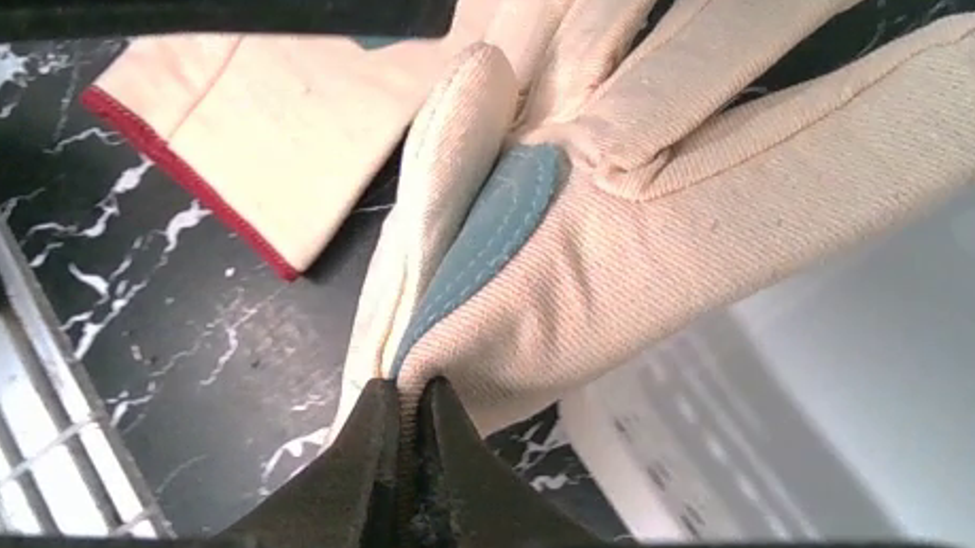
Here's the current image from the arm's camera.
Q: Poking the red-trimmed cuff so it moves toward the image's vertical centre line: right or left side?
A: left
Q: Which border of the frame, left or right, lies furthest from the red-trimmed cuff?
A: right
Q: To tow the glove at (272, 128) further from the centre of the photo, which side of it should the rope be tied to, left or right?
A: left
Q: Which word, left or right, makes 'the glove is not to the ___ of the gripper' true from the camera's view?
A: right
